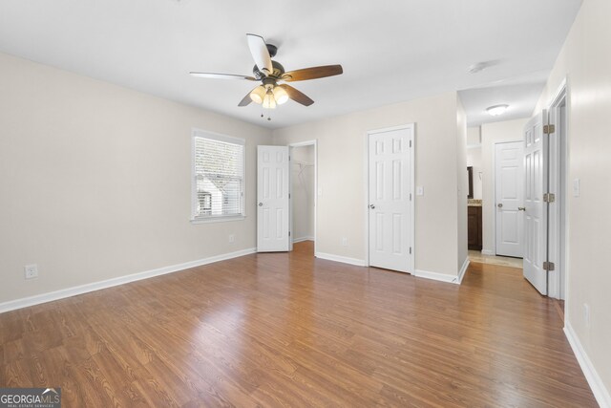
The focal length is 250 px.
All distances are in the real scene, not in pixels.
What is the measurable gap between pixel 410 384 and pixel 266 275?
2385mm

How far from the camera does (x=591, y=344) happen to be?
1550 millimetres

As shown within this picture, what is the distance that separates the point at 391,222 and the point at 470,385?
2.46 meters

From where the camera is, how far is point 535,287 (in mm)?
3012

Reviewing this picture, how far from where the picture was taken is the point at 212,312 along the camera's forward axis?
244 centimetres

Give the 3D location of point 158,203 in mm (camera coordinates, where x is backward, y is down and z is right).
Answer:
(-3584, -13, -2081)

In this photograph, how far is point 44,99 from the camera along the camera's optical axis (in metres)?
2.66

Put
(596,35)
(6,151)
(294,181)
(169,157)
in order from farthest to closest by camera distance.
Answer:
(294,181) → (169,157) → (6,151) → (596,35)

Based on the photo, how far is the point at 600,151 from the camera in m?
1.49

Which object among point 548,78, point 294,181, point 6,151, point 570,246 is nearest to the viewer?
point 570,246

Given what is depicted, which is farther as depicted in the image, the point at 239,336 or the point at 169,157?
the point at 169,157

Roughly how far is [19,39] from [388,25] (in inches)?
125

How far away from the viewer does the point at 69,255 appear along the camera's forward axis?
2.83m

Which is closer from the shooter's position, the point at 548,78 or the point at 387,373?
the point at 387,373

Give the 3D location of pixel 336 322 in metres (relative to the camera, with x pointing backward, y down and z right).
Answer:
(-2.24, 1.05, 0.27)

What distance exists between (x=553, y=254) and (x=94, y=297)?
5005 mm

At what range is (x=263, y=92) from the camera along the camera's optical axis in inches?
95.8

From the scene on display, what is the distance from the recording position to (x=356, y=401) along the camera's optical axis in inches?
54.2

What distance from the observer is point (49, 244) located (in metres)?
2.70

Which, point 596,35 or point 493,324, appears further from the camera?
point 493,324

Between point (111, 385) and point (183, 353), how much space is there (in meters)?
0.42

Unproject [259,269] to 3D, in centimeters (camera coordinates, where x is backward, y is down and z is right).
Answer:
(-386, 100, -70)

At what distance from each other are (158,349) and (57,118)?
107 inches
